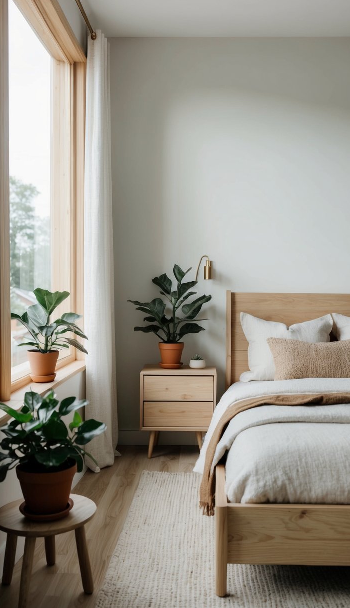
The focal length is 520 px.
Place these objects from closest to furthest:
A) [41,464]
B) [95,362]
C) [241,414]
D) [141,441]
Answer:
[41,464] → [241,414] → [95,362] → [141,441]

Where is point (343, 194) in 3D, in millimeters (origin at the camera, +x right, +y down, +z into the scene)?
(1190, -772, 3636)

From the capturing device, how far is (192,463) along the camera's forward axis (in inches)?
130

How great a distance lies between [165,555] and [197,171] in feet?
8.20

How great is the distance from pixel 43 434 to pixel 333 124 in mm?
2992

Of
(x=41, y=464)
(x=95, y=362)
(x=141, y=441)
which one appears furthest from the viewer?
(x=141, y=441)

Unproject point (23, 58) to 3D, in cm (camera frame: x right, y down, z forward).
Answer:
(-73, -119, 250)

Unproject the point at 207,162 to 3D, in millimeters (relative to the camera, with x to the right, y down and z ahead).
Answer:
(229, -1000, 3661)

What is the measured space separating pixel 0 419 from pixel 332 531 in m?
1.22

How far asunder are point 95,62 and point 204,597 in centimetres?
293

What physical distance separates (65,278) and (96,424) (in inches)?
63.3

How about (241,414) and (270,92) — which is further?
(270,92)

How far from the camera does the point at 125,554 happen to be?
2143mm

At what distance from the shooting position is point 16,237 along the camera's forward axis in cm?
240

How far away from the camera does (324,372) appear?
293cm

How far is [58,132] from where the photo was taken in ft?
10.2

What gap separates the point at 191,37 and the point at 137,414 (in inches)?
106

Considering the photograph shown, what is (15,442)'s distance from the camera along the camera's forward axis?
5.46 feet

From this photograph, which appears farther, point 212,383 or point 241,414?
point 212,383

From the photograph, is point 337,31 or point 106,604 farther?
point 337,31

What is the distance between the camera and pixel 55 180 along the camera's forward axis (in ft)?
10.1

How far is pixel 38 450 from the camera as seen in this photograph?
1.69 m

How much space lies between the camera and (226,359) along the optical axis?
364cm
